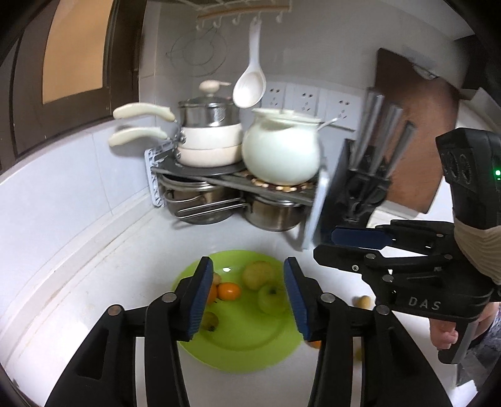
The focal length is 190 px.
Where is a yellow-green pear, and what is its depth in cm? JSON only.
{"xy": [258, 275], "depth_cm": 28.2}
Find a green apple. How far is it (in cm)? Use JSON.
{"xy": [271, 299], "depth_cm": 24.6}
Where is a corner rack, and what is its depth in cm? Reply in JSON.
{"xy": [232, 178], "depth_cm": 36.6}
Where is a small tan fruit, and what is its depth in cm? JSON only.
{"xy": [363, 302], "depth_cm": 26.0}
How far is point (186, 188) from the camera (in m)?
0.370
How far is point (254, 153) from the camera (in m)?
0.315
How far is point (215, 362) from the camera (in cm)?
18.7
